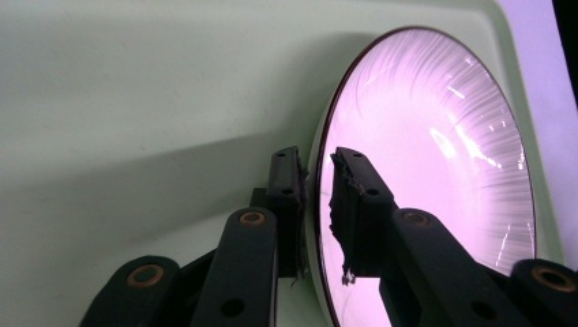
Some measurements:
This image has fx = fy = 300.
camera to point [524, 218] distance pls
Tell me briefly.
Estimated at 19.0 cm.

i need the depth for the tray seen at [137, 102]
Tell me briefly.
It's about 10.2 cm away.

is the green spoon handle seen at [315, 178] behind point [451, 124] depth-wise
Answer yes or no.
This image doesn't seem to have a green spoon handle in it.

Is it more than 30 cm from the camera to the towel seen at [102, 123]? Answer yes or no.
I can't spot any towel.

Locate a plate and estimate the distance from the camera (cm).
[436, 149], 18.5 cm

